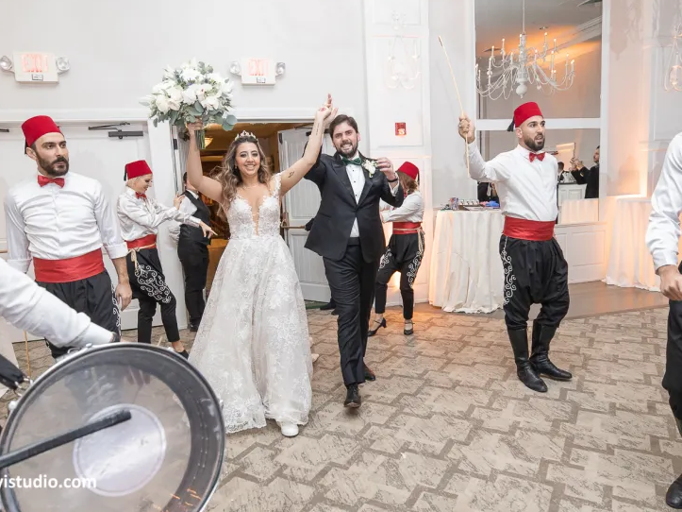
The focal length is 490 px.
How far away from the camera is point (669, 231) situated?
1875 millimetres

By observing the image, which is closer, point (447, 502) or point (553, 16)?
point (447, 502)

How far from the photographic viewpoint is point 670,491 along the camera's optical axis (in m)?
2.05

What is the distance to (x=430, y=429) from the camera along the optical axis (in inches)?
108

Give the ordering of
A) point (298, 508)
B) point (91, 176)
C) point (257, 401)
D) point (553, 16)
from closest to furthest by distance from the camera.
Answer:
point (298, 508), point (257, 401), point (91, 176), point (553, 16)

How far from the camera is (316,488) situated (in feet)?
7.28

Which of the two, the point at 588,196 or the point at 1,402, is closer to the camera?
the point at 1,402

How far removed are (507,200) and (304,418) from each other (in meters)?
1.94

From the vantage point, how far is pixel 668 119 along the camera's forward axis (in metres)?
6.33

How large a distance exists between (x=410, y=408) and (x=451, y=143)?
3.86 metres

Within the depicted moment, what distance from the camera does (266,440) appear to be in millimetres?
2682

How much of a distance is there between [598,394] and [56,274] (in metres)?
3.31

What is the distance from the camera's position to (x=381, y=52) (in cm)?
538

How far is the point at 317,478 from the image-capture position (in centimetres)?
230

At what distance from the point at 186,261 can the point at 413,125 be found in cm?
289

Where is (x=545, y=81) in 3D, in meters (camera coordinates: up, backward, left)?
(2.36, -6.68, -2.77)

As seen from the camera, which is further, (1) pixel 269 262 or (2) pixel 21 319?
(1) pixel 269 262

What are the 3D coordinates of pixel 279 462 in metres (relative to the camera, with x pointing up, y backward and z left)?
(-1.03, -2.46, 0.31)

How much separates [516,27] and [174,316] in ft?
19.6

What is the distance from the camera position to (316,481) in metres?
2.28

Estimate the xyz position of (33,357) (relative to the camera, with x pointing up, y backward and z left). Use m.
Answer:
(-0.90, -4.38, 2.74)

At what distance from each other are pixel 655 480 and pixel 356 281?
5.72 ft

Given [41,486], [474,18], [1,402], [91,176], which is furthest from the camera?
[474,18]
